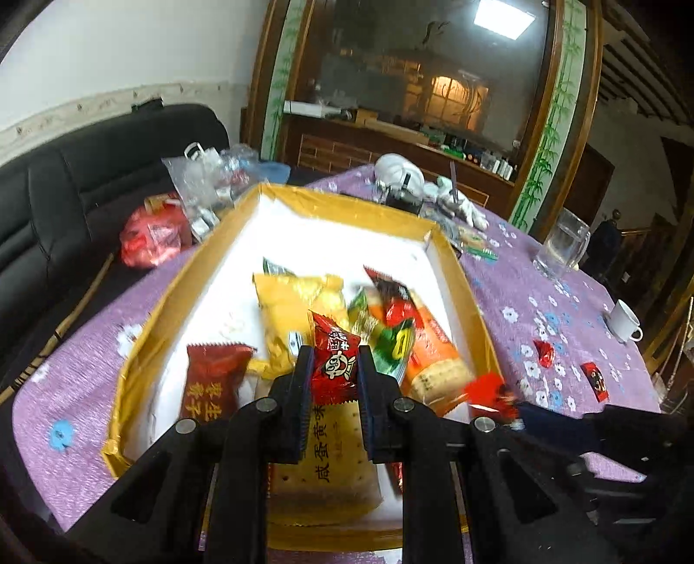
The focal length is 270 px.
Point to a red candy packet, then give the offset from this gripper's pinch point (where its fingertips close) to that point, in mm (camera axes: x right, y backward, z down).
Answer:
(336,360), offset (2, 24, -4)

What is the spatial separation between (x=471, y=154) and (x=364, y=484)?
1.415m

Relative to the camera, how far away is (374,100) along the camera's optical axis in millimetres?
1195

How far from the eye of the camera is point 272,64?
1.147 metres

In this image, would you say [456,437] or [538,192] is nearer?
[456,437]

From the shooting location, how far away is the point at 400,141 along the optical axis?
106.1 cm

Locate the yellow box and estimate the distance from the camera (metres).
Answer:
[451, 256], 0.269 metres

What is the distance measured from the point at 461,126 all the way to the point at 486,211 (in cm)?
83.4

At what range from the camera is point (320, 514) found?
3.89 inches

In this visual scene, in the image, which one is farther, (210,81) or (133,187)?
(210,81)

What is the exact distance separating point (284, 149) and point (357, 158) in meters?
0.437

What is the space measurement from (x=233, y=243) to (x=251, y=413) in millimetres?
211

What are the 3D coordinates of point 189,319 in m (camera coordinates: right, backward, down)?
(-0.110, -0.182, 0.027)

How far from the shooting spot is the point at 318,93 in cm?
126.0

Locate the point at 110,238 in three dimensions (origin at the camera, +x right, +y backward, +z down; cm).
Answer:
(-73.7, -64.7, -15.2)

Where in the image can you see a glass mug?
[562,245]

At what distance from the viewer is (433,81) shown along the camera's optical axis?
102.2cm

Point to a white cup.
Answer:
[625,321]

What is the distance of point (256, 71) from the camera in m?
1.108

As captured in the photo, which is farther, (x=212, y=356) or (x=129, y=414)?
(x=212, y=356)

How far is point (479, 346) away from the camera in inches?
7.33
